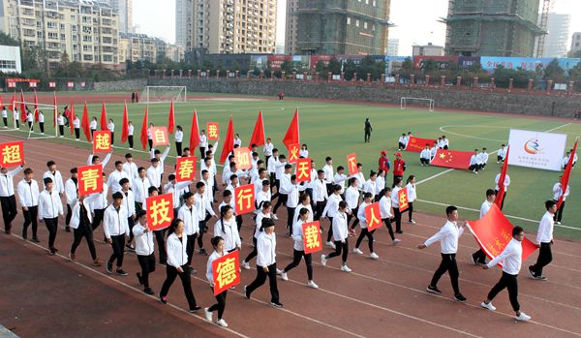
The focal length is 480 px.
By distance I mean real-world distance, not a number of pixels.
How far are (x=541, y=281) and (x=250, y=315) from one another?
5972 mm

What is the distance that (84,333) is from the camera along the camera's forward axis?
22.7 feet

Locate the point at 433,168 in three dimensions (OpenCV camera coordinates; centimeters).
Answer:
(644, -4, 2150)

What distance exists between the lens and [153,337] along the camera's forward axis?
6.92 m

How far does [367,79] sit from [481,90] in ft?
52.9

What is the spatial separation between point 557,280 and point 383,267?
3438 millimetres

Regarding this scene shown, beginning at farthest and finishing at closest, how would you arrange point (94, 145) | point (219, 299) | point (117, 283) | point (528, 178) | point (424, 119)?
point (424, 119) > point (528, 178) > point (94, 145) > point (117, 283) > point (219, 299)

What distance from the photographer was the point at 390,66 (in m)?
76.4

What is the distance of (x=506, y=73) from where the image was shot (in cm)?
6031

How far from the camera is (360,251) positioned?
1077 centimetres

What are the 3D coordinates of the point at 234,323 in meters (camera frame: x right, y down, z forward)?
(-0.86, 2.40, 7.40)

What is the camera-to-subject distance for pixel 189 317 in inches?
298

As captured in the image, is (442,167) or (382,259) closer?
(382,259)

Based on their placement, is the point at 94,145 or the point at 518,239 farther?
the point at 94,145

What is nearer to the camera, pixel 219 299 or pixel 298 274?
pixel 219 299

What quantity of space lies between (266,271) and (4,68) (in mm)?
76025

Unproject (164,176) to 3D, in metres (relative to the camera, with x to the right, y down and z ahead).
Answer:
(-4.68, 0.29, 17.69)

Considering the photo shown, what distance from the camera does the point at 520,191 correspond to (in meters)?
17.5

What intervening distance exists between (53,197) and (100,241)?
1721mm

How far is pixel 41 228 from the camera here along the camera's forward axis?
37.9ft

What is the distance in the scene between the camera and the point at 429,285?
901 cm

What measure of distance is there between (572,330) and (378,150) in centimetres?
1787

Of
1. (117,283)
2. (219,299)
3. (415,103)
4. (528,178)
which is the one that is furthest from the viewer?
(415,103)
